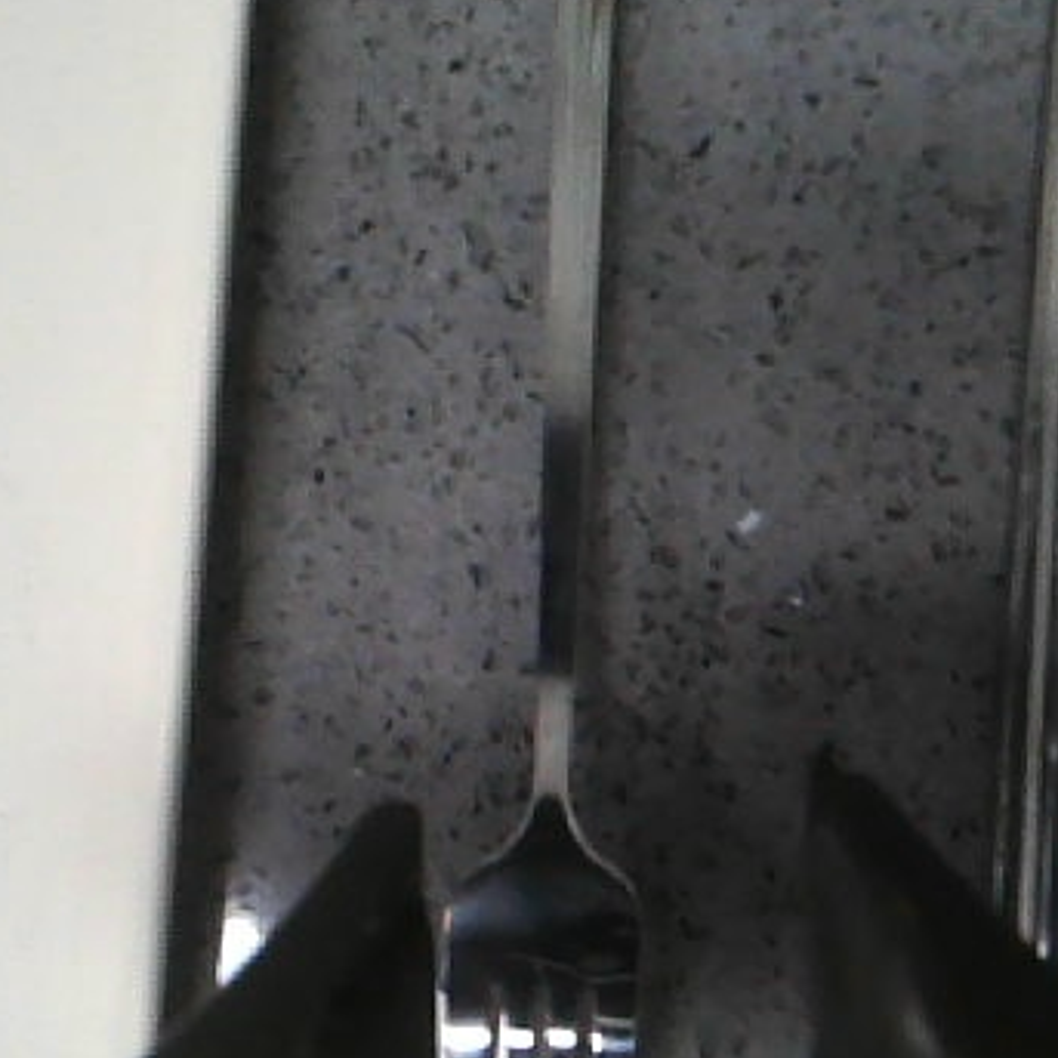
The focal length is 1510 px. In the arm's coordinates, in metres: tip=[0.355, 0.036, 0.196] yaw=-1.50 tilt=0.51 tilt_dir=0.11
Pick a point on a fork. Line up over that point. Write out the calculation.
Fork: pixel (535, 985)
Where the gripper would land: (645, 828)
Offset right in the image ≈ -0.013 m
Offset up in the image ≈ -0.017 m
Image right, in the arm's axes = (cos(yaw), sin(yaw)) = (cos(-1.50), sin(-1.50)) = (0.071, -0.997)
Image up, in the arm's axes = (-sin(yaw), cos(yaw)) = (0.997, 0.071)
Move = offset right × image right + offset up × image up = -0.013 × (0.071, -0.997) + (-0.017) × (0.997, 0.071) = (-0.018, 0.012) m
Goal = tip + move = (0.355, 0.036) + (-0.018, 0.012) = (0.337, 0.048) m
Distance to move = √((-0.018)² + 0.012²) = 0.022 m
Lined up before moving (within 0.02 m)? 0.022 ≥ 0.02, so no
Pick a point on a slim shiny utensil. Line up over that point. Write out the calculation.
Slim shiny utensil: pixel (1044, 862)
Where the gripper would land: (645, 828)
Offset right in the image ≈ 0.051 m
Offset up in the image ≈ -0.006 m
Image right, in the arm's axes = (cos(yaw), sin(yaw)) = (cos(-1.50), sin(-1.50)) = (0.071, -0.997)
Image up, in the arm's axes = (-sin(yaw), cos(yaw)) = (0.997, 0.071)
Move = offset right × image right + offset up × image up = 0.051 × (0.071, -0.997) + (-0.006) × (0.997, 0.071) = (-0.002, -0.051) m
Goal = tip + move = (0.355, 0.036) + (-0.002, -0.051) = (0.353, -0.015) m
Distance to move = √((-0.002)² + (-0.051)²) = 0.051 m
Lined up before moving (within 0.02 m)? 0.051 ≥ 0.02, so no
